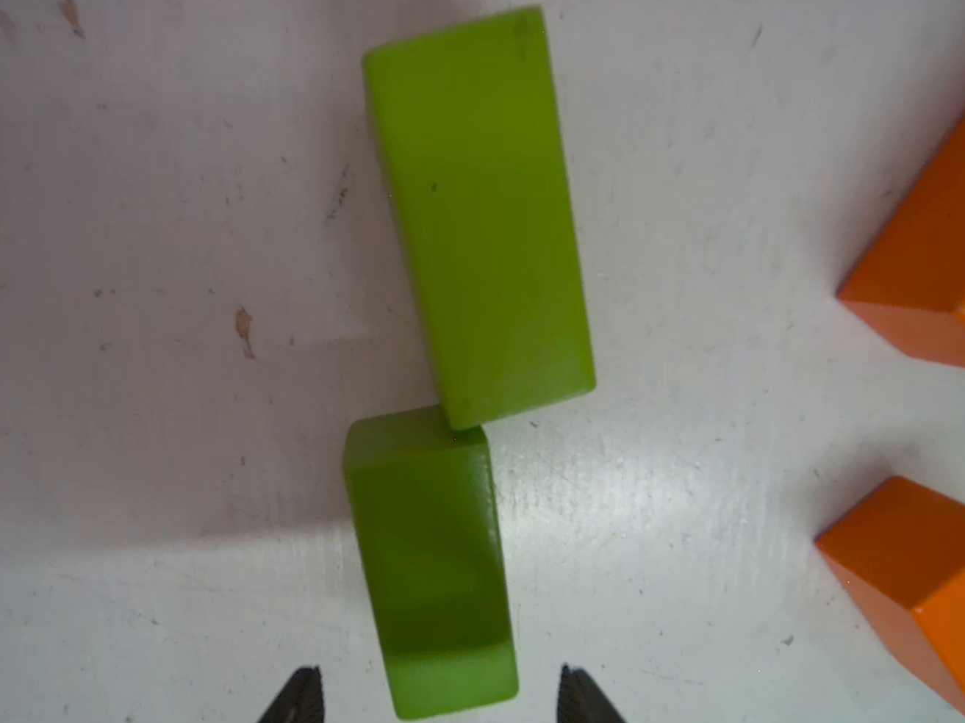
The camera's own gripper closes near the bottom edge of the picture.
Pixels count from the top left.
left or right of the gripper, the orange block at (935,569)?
Right.
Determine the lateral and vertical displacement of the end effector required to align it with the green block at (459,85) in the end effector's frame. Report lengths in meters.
Right 0.004 meters, up 0.097 meters.
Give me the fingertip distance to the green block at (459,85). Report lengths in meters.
Roughly 0.102 meters.
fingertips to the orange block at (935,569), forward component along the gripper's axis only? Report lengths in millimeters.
Roughly 28 millimeters.
